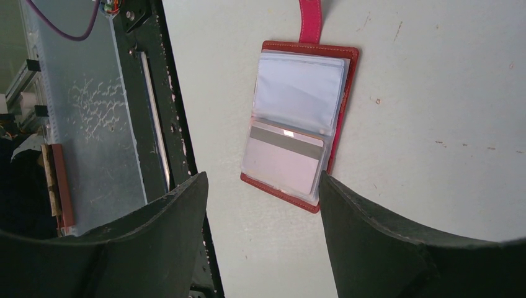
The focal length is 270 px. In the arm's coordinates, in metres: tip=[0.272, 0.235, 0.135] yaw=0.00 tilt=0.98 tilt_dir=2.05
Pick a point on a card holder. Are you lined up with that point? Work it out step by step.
Card holder: pixel (293, 136)
Where the gripper would land if it went straight down: (339, 159)
Gap right in the image ≈ -0.043 m
Gap up in the image ≈ 0.021 m
Image right, in the arm's axes = (cos(yaw), sin(yaw)) = (cos(0.00), sin(0.00)) = (1.000, 0.000)
Image up, in the arm's axes = (-sin(yaw), cos(yaw)) = (0.000, 1.000)
Move = gap right × image right + gap up × image up = -0.043 × (1.000, 0.000) + 0.021 × (0.000, 1.000) = (-0.043, 0.021) m
New position = tip + move = (0.272, 0.235) + (-0.043, 0.021) = (0.229, 0.256) m
Distance to move = √((-0.043)² + 0.021²) = 0.048 m
Lined up (within 0.02 m)? 0.048 ≥ 0.02, so no
